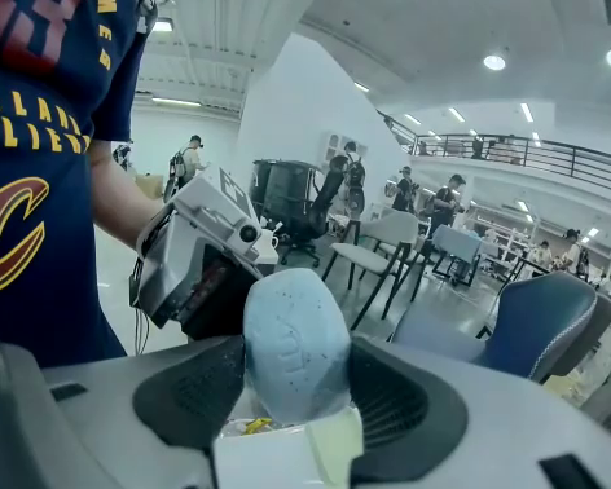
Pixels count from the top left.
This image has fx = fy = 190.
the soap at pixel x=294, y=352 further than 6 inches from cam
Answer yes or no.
No.

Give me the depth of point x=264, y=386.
It's about 8.6 centimeters away.

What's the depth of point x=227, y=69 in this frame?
I'd estimate 247.1 centimeters.

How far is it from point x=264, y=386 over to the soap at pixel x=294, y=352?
Straight line: 2.6 centimeters.

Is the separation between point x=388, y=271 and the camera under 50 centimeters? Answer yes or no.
No.

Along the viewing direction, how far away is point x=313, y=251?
It's about 224.6 centimeters away.

